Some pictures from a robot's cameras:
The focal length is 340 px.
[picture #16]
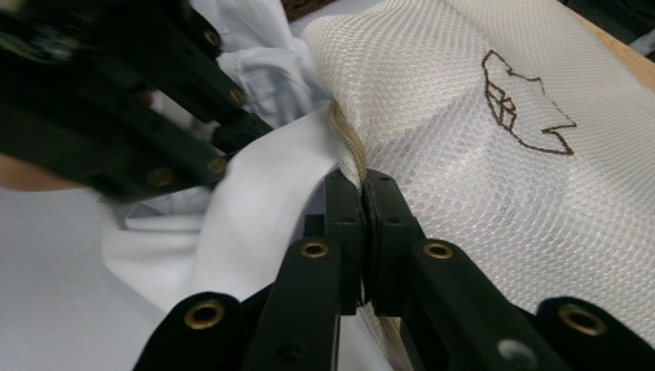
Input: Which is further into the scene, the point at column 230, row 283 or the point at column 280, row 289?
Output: the point at column 230, row 283
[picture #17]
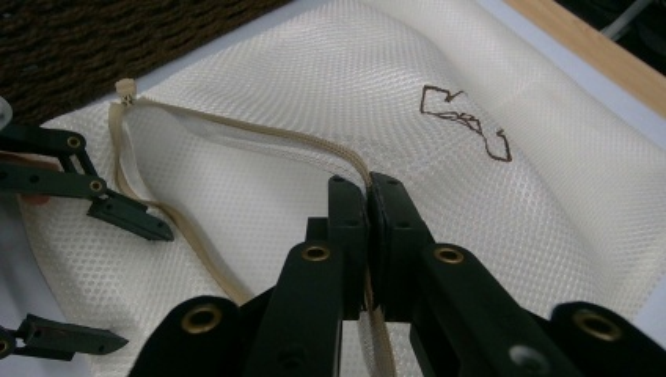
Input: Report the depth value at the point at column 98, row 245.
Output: 19 centimeters
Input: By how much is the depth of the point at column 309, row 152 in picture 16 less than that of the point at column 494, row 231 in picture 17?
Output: 7 centimeters
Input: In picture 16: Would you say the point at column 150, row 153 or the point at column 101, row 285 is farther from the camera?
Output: the point at column 101, row 285
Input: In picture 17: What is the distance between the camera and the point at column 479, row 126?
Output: 23 centimeters
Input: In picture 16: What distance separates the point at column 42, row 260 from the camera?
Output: 20 centimeters
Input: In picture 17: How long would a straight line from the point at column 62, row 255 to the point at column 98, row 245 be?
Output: 2 centimeters
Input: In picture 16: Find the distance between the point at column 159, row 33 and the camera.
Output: 11 centimeters
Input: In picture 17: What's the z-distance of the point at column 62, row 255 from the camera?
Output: 19 centimeters
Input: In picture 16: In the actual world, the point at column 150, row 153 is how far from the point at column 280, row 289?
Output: 7 centimeters
